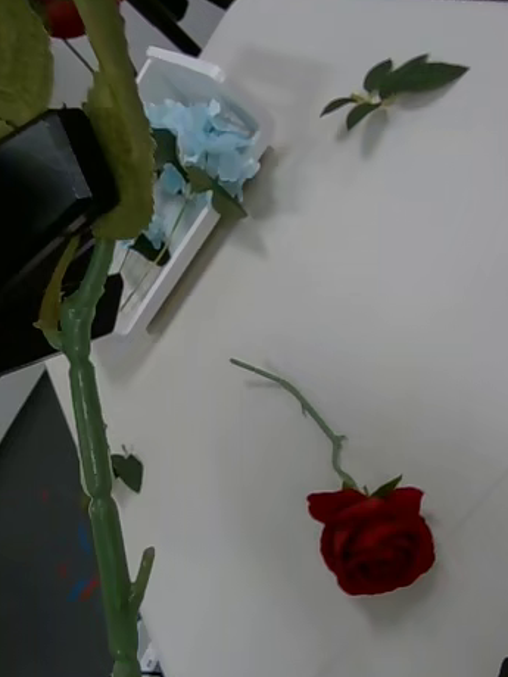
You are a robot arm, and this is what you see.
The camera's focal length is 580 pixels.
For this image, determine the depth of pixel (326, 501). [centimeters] Roughly 44.4 cm from the viewpoint.
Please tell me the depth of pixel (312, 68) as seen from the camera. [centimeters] 79.3 cm.
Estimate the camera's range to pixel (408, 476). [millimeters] Looks like 468 mm.
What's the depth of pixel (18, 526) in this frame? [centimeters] I'd say 247.4 cm.
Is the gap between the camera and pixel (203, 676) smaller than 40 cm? no
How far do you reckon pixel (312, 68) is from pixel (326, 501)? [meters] Straight line: 0.593 m.
